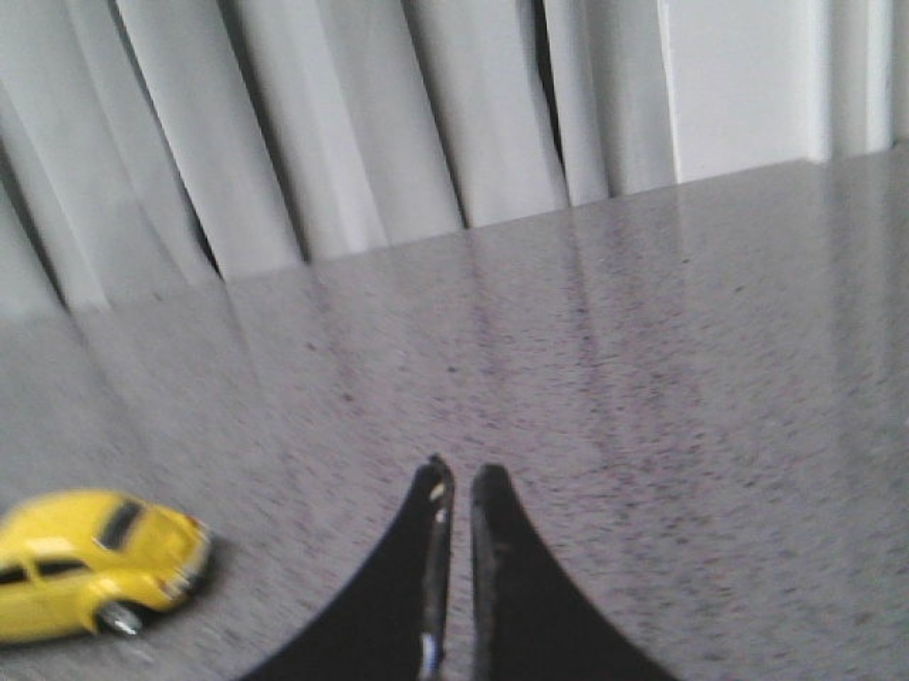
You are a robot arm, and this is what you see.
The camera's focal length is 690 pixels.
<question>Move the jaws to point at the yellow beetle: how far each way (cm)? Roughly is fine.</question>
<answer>13 centimetres to the left, 9 centimetres down</answer>
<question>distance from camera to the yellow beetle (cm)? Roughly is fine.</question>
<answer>25 centimetres</answer>
